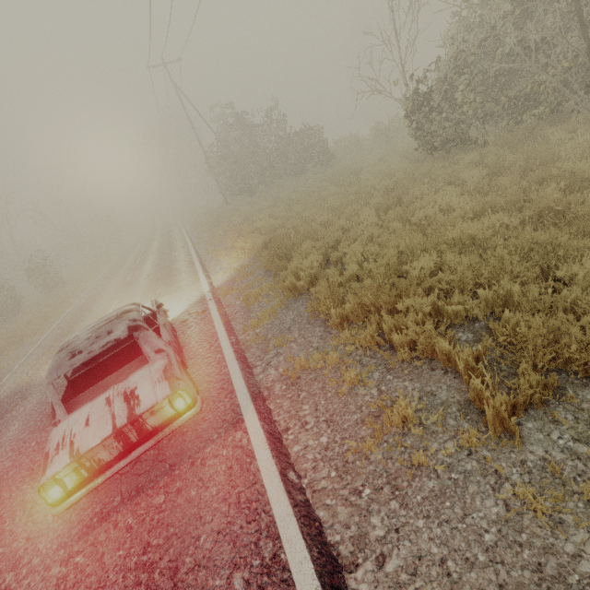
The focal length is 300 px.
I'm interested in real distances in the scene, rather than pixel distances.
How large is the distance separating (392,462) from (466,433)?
726mm

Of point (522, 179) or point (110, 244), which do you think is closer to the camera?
point (522, 179)

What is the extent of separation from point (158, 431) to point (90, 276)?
27.6m

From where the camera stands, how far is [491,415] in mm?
2539

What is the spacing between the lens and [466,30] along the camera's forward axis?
34.0ft

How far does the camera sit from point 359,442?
3041 mm

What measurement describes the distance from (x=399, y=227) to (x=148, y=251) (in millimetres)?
20919

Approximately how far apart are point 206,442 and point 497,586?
3.02m

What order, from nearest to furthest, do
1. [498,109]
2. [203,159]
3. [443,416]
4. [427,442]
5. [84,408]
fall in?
[427,442], [443,416], [84,408], [498,109], [203,159]

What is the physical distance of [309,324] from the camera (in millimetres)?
5414

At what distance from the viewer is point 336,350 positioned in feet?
14.7

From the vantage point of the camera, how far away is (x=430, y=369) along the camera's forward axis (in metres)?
3.52

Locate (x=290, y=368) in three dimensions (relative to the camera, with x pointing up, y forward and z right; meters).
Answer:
(-1.13, 4.57, -0.06)

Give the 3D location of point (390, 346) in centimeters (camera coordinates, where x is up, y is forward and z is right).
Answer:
(-71, 410, 133)

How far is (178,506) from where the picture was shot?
3.08 meters

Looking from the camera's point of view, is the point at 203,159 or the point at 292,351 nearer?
the point at 292,351

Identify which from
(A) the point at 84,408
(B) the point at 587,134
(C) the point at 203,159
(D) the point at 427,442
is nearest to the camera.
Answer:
(D) the point at 427,442

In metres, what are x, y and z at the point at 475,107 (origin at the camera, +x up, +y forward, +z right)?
(5.73, 9.02, 5.51)

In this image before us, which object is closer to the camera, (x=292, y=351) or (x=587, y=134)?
(x=292, y=351)

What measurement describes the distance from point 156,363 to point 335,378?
7.84 ft

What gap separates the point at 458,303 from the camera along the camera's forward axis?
4047 millimetres

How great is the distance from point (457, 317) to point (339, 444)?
225 cm

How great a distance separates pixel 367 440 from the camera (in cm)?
297
